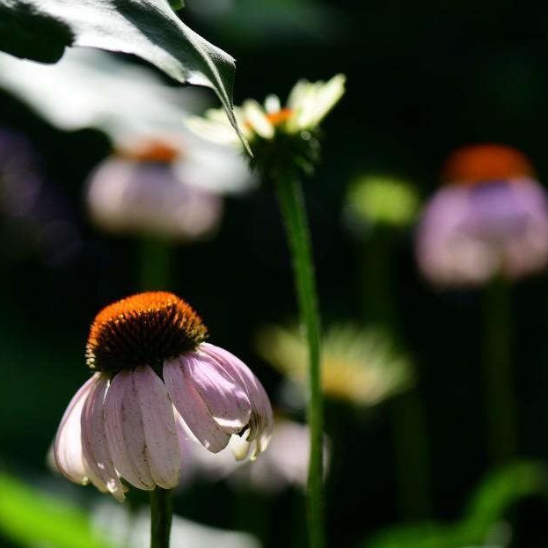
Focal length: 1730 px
Width across the pink coneflower located at (152,394), please. Report lengths in mm. A rough figure will do.
About 63 mm.
